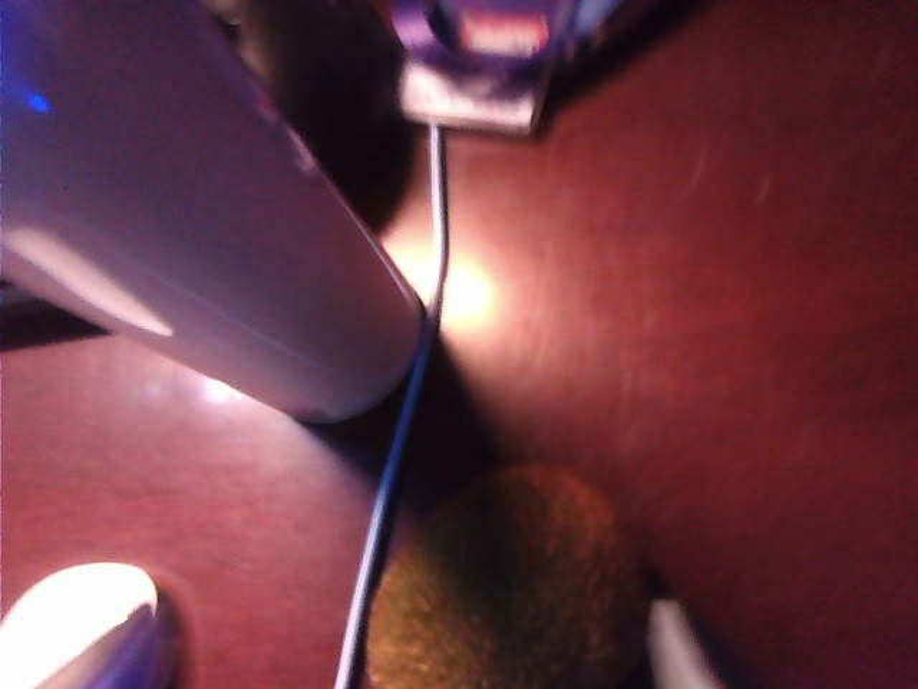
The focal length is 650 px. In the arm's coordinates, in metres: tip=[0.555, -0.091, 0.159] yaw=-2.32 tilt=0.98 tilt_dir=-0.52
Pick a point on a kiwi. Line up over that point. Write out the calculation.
Kiwi: at (502, 582)
Where the gripper would land: (499, 623)
Offset right in the image ≈ 0.000 m
Offset up in the image ≈ 0.008 m
Image right, in the arm's axes = (cos(yaw), sin(yaw)) = (cos(-2.32), sin(-2.32)) = (-0.681, -0.732)
Image up, in the arm's axes = (-sin(yaw), cos(yaw)) = (0.732, -0.681)
Move = offset right × image right + offset up × image up = 0.000 × (-0.681, -0.732) + 0.008 × (0.732, -0.681) = (0.006, -0.005) m
Target = tip + move = (0.555, -0.091) + (0.006, -0.005) = (0.561, -0.096) m
Distance to move = √(0.006² + (-0.005)²) = 0.008 m
Already lined up (within 0.02 m)? 0.008 < 0.02, so yes
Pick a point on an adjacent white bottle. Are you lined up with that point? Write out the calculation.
Adjacent white bottle: at (188, 217)
Where the gripper would land: (499, 623)
Offset right in the image ≈ -0.044 m
Offset up in the image ≈ 0.067 m
Image right, in the arm's axes = (cos(yaw), sin(yaw)) = (cos(-2.32), sin(-2.32)) = (-0.681, -0.732)
Image up, in the arm's axes = (-sin(yaw), cos(yaw)) = (0.732, -0.681)
Move = offset right × image right + offset up × image up = -0.044 × (-0.681, -0.732) + 0.067 × (0.732, -0.681) = (0.079, -0.013) m
Target = tip + move = (0.555, -0.091) + (0.079, -0.013) = (0.634, -0.104) m
Distance to move = √(0.079² + (-0.013)²) = 0.080 m
Lined up (within 0.02 m)? 0.080 ≥ 0.02, so no
